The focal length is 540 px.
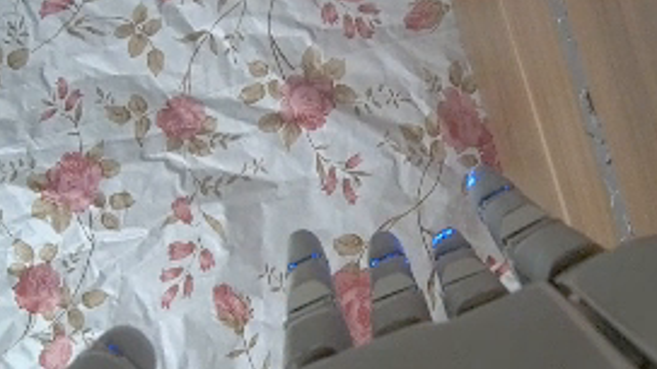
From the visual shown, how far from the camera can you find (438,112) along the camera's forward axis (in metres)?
0.542

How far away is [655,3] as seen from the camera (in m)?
0.195

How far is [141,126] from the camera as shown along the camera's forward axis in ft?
1.831

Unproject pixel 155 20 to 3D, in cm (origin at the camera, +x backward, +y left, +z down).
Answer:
(-57.1, 17.0, -15.2)

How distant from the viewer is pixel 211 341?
0.528 metres

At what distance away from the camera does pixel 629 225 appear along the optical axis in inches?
10.90

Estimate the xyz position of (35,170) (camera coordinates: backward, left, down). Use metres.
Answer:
(-0.560, 0.281, -0.012)

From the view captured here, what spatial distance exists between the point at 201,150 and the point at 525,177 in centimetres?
31.0

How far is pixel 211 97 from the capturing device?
21.91 inches

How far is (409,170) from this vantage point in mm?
534

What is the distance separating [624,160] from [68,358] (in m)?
0.523

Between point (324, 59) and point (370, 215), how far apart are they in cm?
15.1

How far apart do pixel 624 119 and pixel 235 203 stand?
14.71 inches

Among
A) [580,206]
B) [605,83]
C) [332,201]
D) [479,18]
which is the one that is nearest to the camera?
[605,83]

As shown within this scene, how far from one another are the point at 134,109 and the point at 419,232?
1.001 ft

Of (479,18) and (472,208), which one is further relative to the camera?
(472,208)

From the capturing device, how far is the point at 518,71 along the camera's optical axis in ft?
1.278

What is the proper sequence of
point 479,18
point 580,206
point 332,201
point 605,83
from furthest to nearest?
1. point 332,201
2. point 479,18
3. point 580,206
4. point 605,83

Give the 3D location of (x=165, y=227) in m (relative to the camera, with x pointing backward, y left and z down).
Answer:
(-0.541, 0.154, 0.039)

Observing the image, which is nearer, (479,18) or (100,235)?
(479,18)

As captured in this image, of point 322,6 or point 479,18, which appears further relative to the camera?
point 322,6

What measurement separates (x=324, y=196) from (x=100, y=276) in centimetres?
23.0

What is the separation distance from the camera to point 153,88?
1.857 ft
